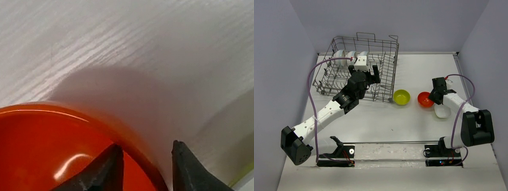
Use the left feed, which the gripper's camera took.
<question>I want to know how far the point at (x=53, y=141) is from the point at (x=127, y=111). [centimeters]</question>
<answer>The segment joining the point at (x=53, y=141) and the point at (x=127, y=111) has a length of 4 cm.</answer>
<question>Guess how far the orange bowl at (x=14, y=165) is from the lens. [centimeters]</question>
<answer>The z-distance from the camera to the orange bowl at (x=14, y=165) is 18 cm.</answer>
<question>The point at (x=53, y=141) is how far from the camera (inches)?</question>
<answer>In this image, the depth of the point at (x=53, y=141) is roughly 7 in.</answer>
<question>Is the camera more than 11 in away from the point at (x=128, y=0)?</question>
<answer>No</answer>
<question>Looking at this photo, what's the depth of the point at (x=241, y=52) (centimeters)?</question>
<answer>The depth of the point at (x=241, y=52) is 16 cm.</answer>
